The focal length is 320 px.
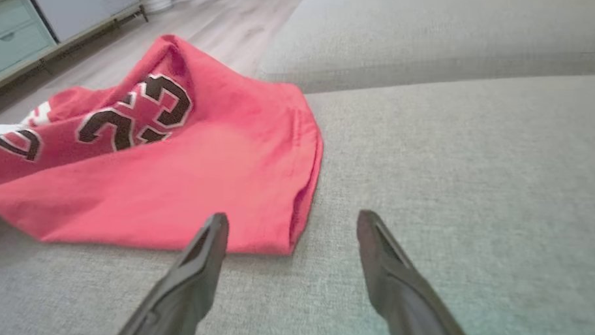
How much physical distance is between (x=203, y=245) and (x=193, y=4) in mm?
3341

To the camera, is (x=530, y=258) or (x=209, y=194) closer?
(x=530, y=258)

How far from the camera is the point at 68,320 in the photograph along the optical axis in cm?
14.6

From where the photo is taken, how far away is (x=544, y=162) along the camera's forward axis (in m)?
0.18

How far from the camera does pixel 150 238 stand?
6.76 inches

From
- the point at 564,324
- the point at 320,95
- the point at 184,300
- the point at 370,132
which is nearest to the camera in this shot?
the point at 184,300

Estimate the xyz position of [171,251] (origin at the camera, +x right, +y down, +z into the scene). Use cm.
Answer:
(-6.9, 4.5, 16.9)

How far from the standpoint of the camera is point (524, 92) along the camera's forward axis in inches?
10.05

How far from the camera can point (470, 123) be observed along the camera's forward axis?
0.728 ft

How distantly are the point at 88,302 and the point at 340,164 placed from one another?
0.521 feet

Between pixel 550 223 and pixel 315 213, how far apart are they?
0.11m

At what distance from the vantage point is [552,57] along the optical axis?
0.38m

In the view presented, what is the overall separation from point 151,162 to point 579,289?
0.25 metres

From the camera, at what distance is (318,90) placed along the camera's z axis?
1.531ft

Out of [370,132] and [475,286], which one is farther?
[370,132]

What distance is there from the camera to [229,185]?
197mm

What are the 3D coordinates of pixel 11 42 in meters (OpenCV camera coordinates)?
(-1.545, -0.681, 1.696)

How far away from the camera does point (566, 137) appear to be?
0.19 m

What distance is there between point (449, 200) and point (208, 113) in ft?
0.69

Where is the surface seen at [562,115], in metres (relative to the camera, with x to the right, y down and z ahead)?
(0.175, -0.034, 0.216)

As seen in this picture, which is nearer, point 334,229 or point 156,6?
point 334,229

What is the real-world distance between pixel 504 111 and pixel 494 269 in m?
0.14

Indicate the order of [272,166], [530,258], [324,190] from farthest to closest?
[272,166]
[324,190]
[530,258]
